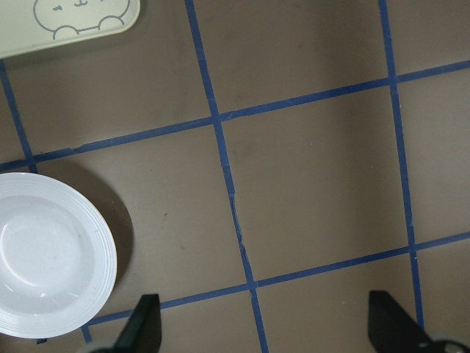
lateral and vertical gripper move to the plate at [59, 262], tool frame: Left by 25 centimetres, then down by 9 centimetres.
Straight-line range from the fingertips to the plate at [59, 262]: 39 centimetres.
